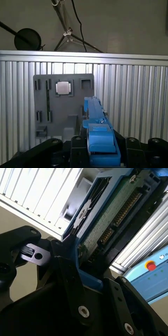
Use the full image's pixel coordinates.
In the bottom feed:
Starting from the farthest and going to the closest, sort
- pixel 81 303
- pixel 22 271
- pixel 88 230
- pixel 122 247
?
pixel 22 271 > pixel 88 230 > pixel 122 247 > pixel 81 303

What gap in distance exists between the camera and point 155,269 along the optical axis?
0.541 meters

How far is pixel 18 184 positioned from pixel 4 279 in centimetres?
43.9

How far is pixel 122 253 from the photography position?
53.8 cm

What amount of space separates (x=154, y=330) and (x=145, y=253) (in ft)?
1.622

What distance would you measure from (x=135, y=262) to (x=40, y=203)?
0.418 m

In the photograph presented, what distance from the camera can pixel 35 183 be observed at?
40.7 cm

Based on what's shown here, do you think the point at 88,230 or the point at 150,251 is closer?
the point at 88,230

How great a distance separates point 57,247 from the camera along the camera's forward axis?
0.377ft

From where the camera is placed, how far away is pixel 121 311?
0.080m

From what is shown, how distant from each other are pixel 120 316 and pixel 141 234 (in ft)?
1.549

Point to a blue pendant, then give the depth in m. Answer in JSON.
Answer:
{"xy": [159, 269], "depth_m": 0.543}

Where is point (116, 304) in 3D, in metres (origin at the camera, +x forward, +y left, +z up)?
(0.083, -0.019, -0.031)

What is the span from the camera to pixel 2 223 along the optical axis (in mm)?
1261

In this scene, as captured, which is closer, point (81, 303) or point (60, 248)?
point (81, 303)

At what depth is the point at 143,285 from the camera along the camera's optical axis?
22.62 inches

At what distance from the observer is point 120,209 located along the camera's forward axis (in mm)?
104

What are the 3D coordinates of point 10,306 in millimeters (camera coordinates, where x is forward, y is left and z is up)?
(59, 33, -24)
